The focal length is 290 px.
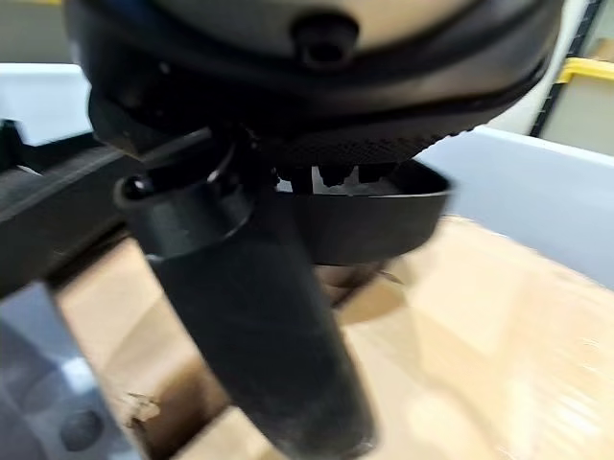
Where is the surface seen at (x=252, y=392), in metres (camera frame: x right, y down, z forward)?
(-0.012, 0.034, 0.064)

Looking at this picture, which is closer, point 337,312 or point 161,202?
point 161,202

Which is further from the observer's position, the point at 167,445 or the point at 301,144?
the point at 167,445

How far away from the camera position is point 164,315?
0.477 feet

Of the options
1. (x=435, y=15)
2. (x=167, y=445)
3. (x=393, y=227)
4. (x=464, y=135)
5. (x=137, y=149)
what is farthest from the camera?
(x=464, y=135)

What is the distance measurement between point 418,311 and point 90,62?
157 millimetres

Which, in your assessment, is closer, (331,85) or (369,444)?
(331,85)

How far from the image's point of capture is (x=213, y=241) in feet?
0.169

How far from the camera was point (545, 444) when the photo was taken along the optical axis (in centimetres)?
10.6

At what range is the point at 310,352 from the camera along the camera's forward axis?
6.2cm

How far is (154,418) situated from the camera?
0.403 ft

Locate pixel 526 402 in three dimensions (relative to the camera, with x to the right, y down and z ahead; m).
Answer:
(0.091, 0.068, 0.118)

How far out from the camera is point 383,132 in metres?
0.060

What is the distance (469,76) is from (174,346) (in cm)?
14.5

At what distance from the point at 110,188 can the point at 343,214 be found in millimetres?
183

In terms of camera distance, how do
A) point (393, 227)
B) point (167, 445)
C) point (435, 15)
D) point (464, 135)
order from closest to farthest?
point (435, 15)
point (393, 227)
point (167, 445)
point (464, 135)

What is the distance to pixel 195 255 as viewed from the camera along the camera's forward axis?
0.171ft

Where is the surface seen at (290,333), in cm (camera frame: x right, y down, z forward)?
(-0.3, 1.9, 5.9)

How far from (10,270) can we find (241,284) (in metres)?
0.174

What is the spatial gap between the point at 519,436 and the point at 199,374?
0.135 m

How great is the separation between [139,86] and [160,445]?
0.144 metres

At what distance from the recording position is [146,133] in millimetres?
58

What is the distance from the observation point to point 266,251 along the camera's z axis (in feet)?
0.178
